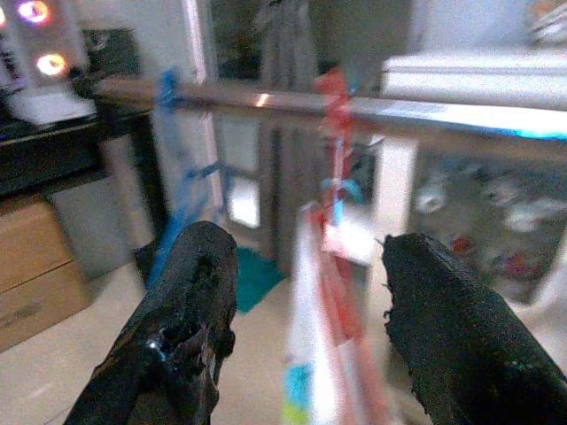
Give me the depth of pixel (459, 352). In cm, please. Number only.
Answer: 6.7
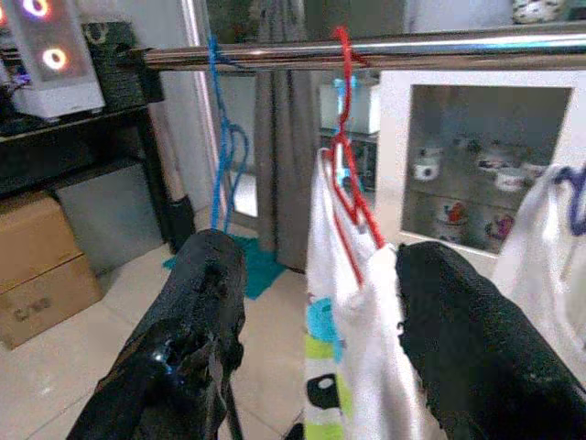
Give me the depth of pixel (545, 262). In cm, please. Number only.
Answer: 25.7
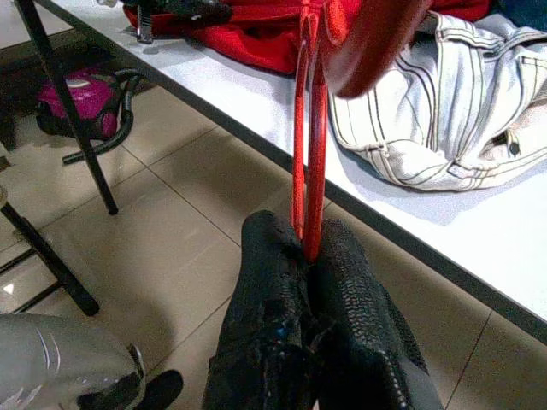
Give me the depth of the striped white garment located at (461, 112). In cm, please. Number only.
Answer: 22.9
